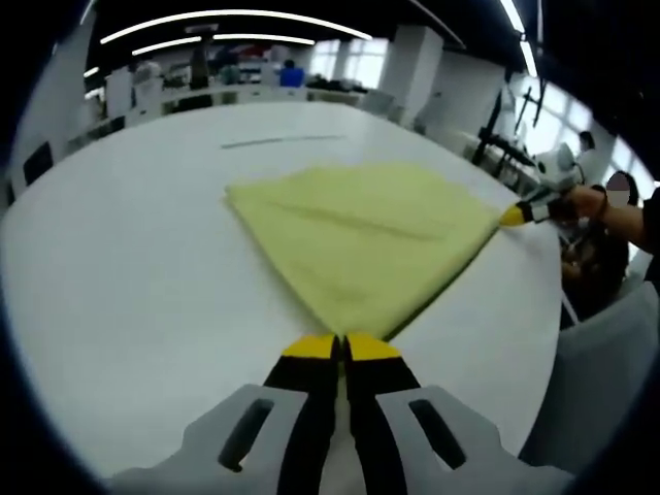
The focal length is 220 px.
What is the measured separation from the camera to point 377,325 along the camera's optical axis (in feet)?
0.450

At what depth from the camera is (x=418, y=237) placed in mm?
217

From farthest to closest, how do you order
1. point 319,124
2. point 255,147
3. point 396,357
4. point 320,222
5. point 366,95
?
point 366,95 > point 319,124 > point 255,147 > point 320,222 > point 396,357

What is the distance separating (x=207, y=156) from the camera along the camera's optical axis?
0.313m

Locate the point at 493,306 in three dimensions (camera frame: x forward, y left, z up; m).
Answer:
(0.175, -0.156, -0.064)

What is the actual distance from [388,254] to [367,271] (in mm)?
31

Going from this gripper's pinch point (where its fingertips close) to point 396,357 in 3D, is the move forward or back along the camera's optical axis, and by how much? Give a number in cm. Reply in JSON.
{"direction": "back", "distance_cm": 3.7}

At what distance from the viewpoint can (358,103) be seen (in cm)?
224.8

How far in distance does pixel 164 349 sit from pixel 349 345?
0.122m

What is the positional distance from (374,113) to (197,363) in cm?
274.0

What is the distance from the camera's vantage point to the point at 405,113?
3.451 m

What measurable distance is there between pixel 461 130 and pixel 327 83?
9.958 ft

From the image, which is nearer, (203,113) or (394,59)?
(203,113)

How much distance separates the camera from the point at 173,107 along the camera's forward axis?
2693mm

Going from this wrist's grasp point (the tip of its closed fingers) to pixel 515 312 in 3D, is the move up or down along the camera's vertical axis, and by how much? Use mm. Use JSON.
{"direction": "down", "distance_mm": 24}

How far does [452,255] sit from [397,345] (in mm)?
121

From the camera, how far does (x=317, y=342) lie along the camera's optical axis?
102 millimetres

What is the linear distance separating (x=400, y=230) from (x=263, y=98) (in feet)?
7.360

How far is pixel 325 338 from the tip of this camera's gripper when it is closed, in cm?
1.8

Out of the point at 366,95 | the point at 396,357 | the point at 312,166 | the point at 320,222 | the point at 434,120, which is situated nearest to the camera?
the point at 396,357

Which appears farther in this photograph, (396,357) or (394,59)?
(394,59)

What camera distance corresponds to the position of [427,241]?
0.216 metres

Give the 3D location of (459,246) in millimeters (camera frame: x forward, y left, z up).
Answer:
(221, -136, -4)

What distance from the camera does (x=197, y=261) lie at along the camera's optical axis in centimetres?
15.7

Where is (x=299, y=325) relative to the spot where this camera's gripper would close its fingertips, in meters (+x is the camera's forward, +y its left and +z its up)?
(0.013, 0.024, -0.004)

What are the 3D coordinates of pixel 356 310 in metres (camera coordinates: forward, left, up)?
(0.143, -0.012, -0.045)
